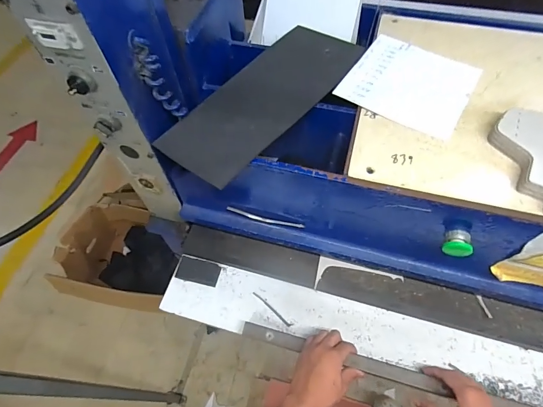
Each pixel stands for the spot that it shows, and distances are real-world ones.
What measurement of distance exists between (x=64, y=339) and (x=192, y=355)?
682 millimetres

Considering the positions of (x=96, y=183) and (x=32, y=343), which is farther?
(x=96, y=183)

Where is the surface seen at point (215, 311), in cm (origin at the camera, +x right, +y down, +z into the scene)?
(-11.1, 21.4, 66.8)

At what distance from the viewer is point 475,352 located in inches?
23.92

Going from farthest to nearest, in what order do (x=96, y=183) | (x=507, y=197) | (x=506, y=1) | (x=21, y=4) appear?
(x=96, y=183), (x=506, y=1), (x=507, y=197), (x=21, y=4)

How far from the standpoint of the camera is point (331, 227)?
1.948 ft

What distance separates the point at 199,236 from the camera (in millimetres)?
744

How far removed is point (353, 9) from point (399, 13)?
0.098 meters

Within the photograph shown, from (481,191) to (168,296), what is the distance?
0.580m

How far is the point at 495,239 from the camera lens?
1.576ft

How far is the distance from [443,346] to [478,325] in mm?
72

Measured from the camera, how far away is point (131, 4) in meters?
0.431

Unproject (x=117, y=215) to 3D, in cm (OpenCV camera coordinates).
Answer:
(-79.4, 6.4, 173.5)

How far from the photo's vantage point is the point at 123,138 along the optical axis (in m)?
0.540

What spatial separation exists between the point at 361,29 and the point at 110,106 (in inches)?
21.34

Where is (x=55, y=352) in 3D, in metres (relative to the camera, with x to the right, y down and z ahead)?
(-1.069, 0.738, 1.668)

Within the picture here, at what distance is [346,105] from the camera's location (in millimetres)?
565

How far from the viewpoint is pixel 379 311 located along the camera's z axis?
653mm

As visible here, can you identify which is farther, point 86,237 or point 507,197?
point 86,237

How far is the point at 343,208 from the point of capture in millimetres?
525

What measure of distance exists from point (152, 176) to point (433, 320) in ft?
1.924

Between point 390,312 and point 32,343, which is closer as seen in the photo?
point 390,312

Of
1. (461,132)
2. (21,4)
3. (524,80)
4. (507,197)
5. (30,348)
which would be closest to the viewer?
(21,4)
